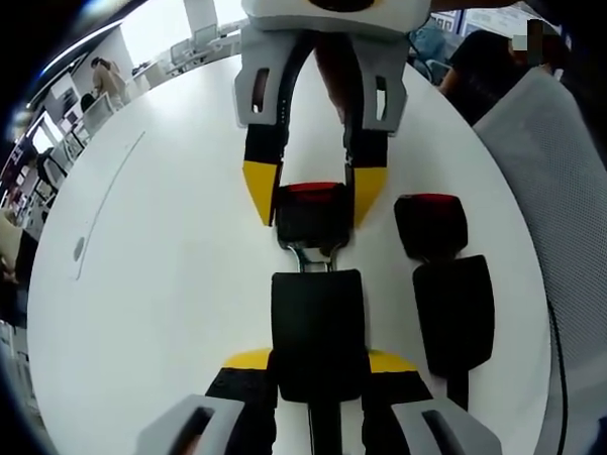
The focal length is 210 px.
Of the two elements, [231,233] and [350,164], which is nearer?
[350,164]

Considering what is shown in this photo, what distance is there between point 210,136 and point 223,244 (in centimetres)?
15.8

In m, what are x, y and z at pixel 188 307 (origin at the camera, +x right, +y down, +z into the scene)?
(-0.090, 0.059, 0.140)

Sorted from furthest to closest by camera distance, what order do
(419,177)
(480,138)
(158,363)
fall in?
(480,138) > (419,177) > (158,363)

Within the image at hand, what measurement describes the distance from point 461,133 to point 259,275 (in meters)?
0.317

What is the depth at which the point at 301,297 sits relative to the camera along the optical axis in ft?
0.361

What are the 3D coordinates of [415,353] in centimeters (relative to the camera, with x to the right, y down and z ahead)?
(7.6, 8.5, 11.3)

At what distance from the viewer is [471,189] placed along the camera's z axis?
0.177m

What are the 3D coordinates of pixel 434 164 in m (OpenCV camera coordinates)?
(0.139, -0.071, 0.193)

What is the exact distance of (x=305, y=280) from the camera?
0.115m

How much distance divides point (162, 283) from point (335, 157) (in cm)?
19.5

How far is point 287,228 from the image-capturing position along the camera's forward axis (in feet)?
0.475

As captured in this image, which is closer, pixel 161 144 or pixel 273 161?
pixel 273 161

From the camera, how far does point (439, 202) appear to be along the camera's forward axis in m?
0.132

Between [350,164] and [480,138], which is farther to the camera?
[480,138]

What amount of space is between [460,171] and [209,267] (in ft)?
0.881

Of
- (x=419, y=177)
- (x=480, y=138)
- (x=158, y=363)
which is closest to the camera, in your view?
(x=158, y=363)

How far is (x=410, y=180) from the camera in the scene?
18.3cm

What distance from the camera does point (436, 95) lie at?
282 millimetres

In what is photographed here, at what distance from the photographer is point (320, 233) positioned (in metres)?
0.142

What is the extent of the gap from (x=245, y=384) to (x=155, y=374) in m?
0.125

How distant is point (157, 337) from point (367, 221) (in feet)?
0.648

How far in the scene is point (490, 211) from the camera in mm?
164
